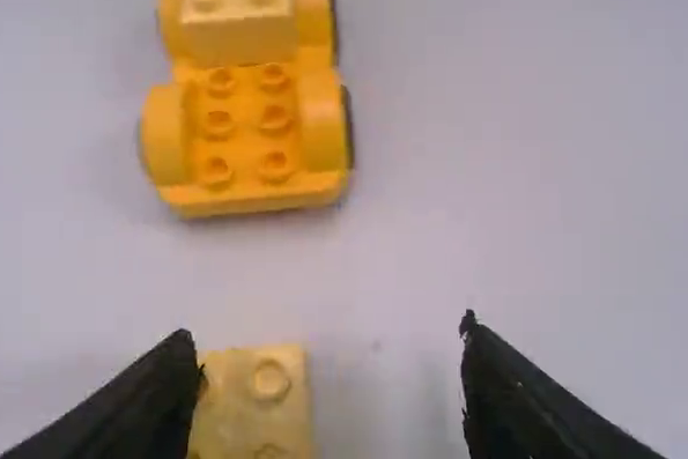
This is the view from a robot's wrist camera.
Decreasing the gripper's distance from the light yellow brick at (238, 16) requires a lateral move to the left.
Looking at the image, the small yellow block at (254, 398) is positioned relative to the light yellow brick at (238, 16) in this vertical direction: down.
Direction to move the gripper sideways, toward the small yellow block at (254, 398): left.
